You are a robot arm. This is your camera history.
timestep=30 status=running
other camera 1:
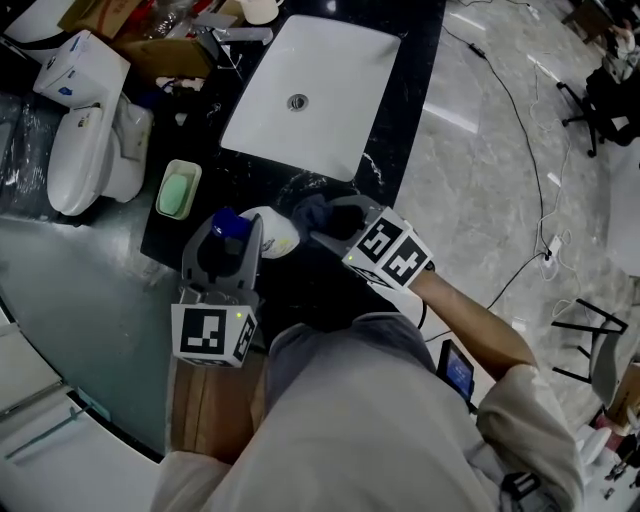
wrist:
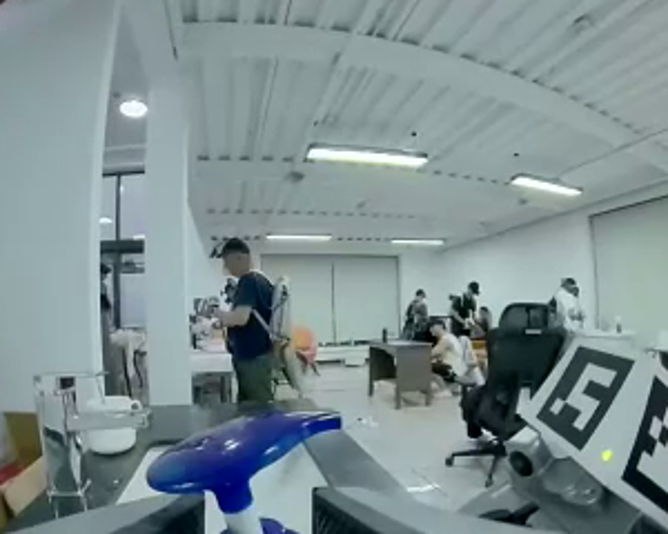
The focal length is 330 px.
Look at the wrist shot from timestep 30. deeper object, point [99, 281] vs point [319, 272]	Point [319, 272].
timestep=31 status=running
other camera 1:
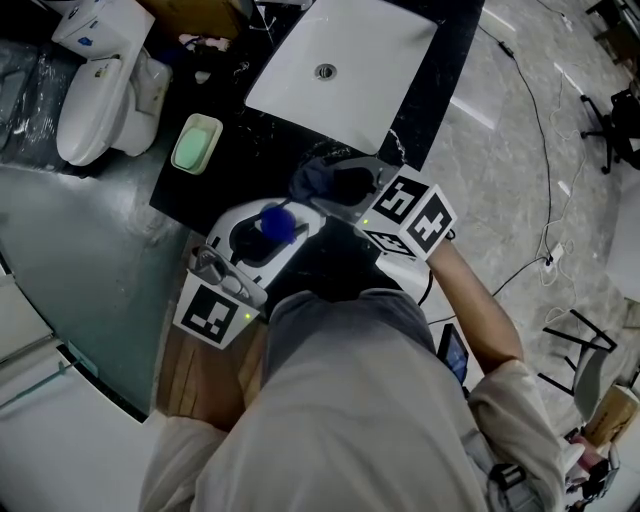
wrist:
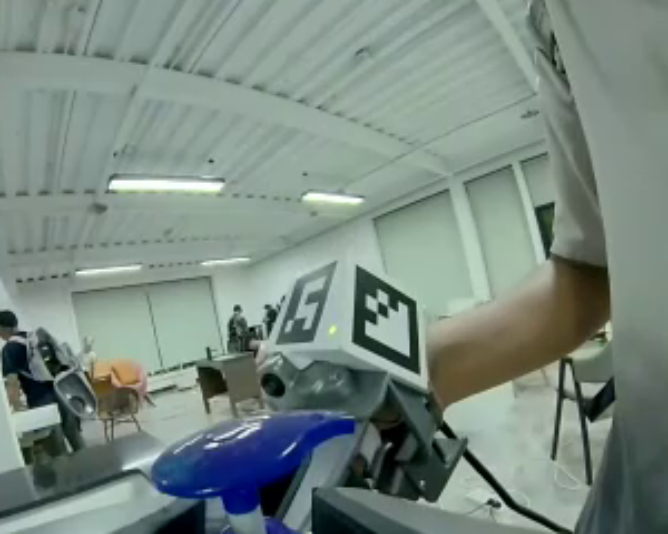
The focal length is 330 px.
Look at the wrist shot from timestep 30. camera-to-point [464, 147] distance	3.69 m.
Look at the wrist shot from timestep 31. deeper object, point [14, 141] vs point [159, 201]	Point [159, 201].
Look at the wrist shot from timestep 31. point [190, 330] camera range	4.40 m.
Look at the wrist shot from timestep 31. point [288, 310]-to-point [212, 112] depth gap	2.38 m.
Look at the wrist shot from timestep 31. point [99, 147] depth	2.43 m.
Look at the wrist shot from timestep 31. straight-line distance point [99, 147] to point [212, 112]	1.04 m.
